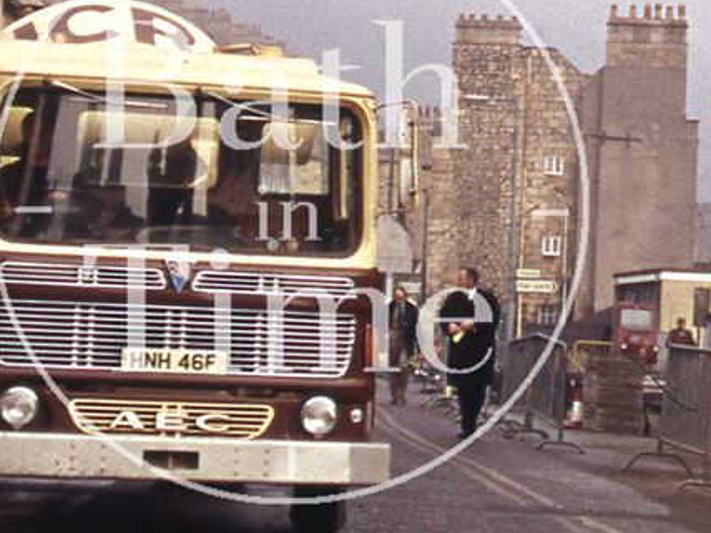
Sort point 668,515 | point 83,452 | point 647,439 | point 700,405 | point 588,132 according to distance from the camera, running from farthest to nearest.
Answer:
point 588,132 → point 647,439 → point 700,405 → point 668,515 → point 83,452

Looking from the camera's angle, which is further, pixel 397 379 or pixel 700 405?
pixel 397 379

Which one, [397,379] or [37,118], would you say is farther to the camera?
[397,379]

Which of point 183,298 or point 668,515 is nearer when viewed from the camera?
point 183,298

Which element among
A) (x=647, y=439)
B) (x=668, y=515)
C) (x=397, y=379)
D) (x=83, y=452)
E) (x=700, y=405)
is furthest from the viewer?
(x=397, y=379)

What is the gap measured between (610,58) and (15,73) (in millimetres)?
68299

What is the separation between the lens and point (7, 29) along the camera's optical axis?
11.7m

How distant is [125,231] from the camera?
10.3 meters

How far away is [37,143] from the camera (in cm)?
1037

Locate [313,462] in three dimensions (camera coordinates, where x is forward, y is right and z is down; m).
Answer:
(10.06, -0.22, 1.01)

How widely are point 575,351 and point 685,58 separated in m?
28.5

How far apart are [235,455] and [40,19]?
125 inches

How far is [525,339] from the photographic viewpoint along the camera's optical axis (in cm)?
2433

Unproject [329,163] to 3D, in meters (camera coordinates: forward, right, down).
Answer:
(10.71, -0.14, -0.57)

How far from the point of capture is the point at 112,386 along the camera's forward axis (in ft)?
32.9

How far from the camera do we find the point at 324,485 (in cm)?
1046

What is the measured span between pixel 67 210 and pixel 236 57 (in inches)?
54.0

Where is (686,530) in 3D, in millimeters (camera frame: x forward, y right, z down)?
(12788, 2162, 1724)

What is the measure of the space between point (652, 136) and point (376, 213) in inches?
2697

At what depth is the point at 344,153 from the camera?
35.1 ft

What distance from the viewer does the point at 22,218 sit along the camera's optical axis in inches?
404

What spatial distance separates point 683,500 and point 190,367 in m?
6.40

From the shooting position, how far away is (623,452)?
71.7ft
